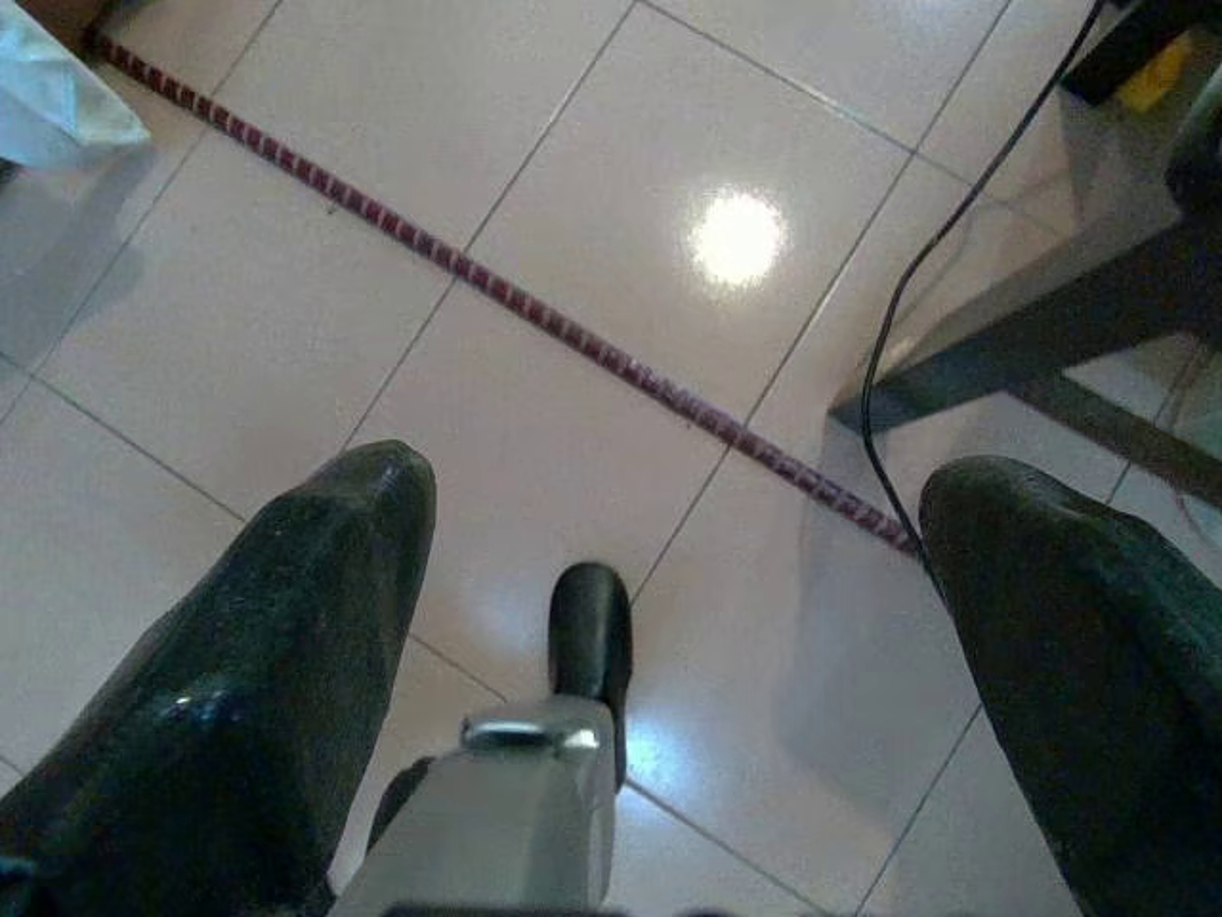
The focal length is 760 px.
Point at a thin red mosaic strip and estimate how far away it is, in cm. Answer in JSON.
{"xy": [514, 306], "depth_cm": 68.5}
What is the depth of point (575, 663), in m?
0.62
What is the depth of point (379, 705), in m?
0.09
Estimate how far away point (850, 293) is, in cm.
67.4
